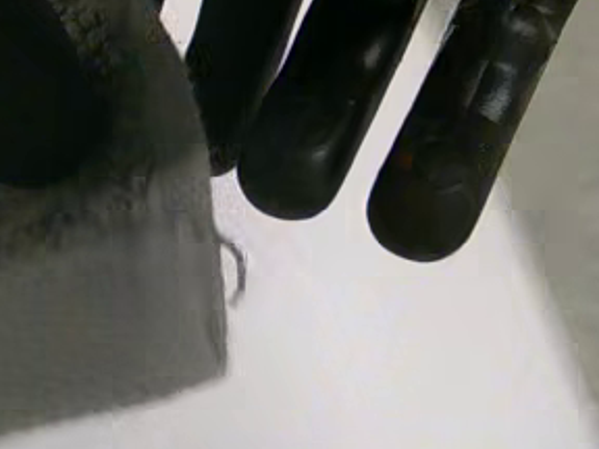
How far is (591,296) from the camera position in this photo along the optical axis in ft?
2.139

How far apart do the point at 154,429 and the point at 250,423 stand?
55 mm

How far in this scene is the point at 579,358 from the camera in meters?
0.668

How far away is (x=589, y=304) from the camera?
65.5cm

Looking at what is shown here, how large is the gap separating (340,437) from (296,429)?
0.032 meters

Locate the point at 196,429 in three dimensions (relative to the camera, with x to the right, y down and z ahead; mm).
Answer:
(-40, 80, 318)

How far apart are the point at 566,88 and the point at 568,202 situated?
84 millimetres

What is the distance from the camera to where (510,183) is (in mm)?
661

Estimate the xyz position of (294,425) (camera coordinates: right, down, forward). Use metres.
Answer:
(-0.003, 0.089, 0.367)

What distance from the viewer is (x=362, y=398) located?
0.416m

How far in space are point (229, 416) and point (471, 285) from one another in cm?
26.6

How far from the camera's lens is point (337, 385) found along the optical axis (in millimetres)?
402

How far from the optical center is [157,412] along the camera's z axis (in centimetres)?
30.4

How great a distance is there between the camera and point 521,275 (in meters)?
0.636

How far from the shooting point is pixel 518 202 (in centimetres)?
66.2

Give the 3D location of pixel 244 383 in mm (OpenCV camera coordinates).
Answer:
(-24, 68, 349)
